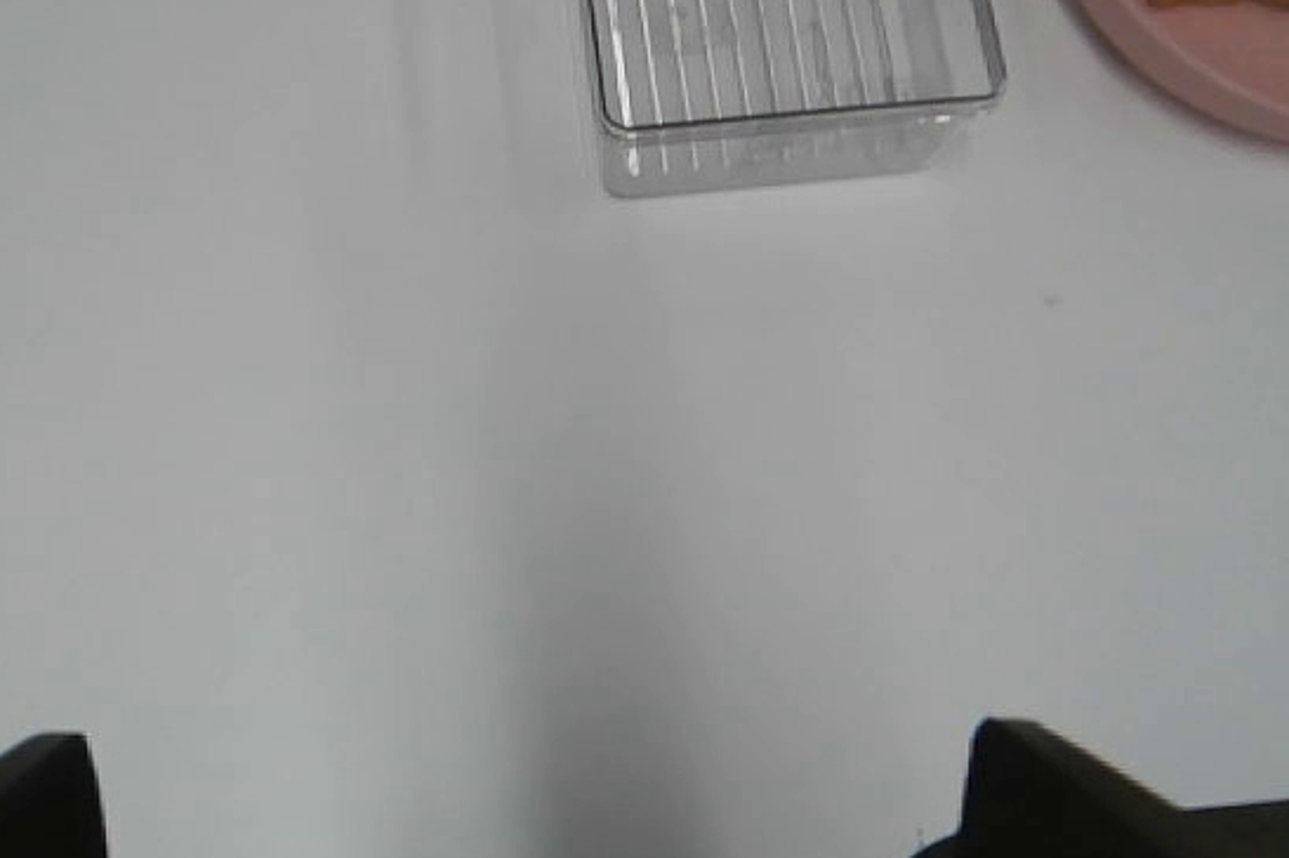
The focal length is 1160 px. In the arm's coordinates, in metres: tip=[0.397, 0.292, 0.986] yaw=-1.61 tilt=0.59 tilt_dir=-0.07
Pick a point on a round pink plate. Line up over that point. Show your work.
Round pink plate: at (1219, 57)
Where the gripper would land: (497, 784)
Error right in the image: about 0.261 m
Error up in the image: about 0.262 m
Image right, in the arm's axes = (cos(yaw), sin(yaw)) = (cos(-1.61), sin(-1.61)) = (-0.039, -0.999)
Image up, in the arm's axes = (-sin(yaw), cos(yaw)) = (0.999, -0.039)
Move = error right * image right + error up * image up = 0.261 * (-0.039, -0.999) + 0.262 * (0.999, -0.039) = (0.252, -0.271) m
Target = tip + move = (0.397, 0.292) + (0.252, -0.271) = (0.649, 0.021) m
Distance to move = sqrt(0.252^2 + (-0.271)^2) = 0.370 m
Already lined up (within 0.02 m)? 0.370 >= 0.02, so no
